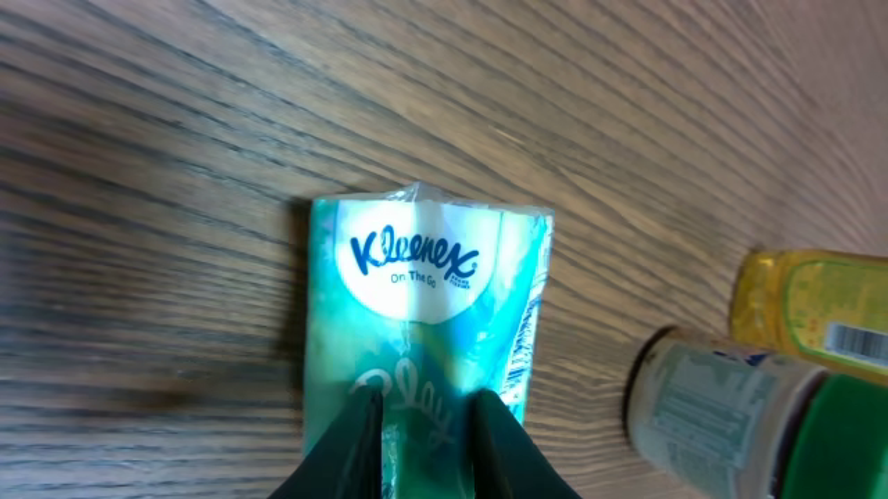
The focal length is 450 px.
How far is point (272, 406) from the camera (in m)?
0.112
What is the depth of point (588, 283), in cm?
17.7
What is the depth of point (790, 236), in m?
0.293
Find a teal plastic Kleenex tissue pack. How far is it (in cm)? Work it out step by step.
Pixel: (430, 261)
Edge pixels: (308, 335), (531, 348)
Size in pixels = √((531 - 308)² + (348 - 335)²) = 223 px
Physical size ≈ 5.0 cm
Depth = focal length · physical size / size in pixels = 450 · 5.0 / 223 = 10.1 cm
